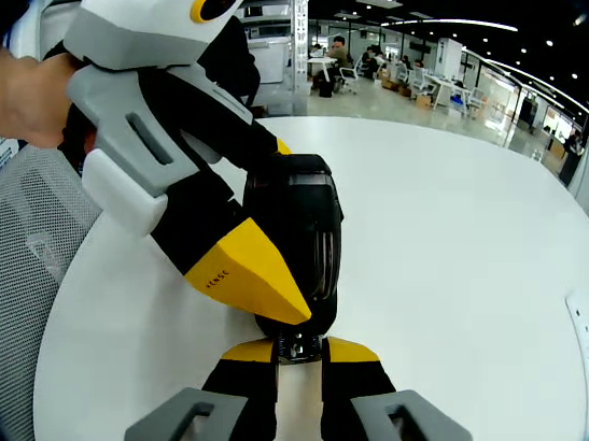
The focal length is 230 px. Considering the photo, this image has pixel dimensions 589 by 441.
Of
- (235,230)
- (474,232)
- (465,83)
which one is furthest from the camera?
(465,83)

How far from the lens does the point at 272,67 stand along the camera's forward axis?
855 millimetres

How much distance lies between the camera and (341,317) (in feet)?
0.44

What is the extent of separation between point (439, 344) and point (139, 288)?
226 mm

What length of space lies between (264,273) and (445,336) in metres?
0.14

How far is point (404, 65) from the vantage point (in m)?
3.62

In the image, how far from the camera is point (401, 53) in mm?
3909

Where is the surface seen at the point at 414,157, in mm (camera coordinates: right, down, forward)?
(181, -98, 305)

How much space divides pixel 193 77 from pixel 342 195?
17.4 cm

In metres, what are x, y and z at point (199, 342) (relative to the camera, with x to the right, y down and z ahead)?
(-0.061, 0.077, 0.121)

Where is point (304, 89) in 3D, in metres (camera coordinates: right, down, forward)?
(0.033, -0.485, 0.745)

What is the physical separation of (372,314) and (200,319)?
114 mm

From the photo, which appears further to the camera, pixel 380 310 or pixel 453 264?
pixel 453 264

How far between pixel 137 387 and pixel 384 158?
1.192 feet

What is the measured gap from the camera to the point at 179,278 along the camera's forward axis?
0.512ft

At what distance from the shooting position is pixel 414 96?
3.53 meters

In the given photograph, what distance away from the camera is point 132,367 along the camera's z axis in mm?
99

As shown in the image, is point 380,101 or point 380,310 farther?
point 380,101

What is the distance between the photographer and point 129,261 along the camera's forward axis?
0.17 metres

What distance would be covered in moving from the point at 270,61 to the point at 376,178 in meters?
0.90

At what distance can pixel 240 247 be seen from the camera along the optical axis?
0.07 meters

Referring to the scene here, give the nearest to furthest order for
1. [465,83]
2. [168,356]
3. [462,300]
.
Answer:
1. [168,356]
2. [462,300]
3. [465,83]
